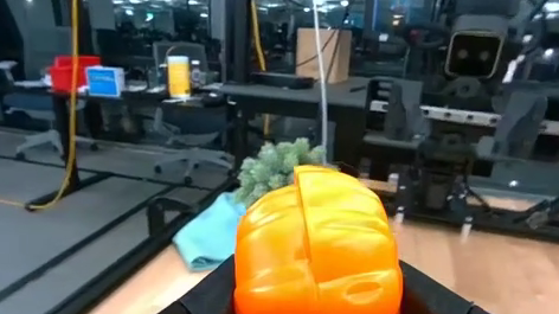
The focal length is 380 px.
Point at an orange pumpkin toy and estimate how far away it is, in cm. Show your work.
Pixel: (319, 284)
Endpoints: (233, 289), (402, 289)
Span in the image = 402 - 233 = 169 px
Real span ≈ 3.5 cm
Depth = focal length · real span / span in the image = 380 · 3.5 / 169 = 7.9 cm
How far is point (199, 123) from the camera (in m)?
3.109
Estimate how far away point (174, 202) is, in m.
0.607
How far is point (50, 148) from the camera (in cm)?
363.2
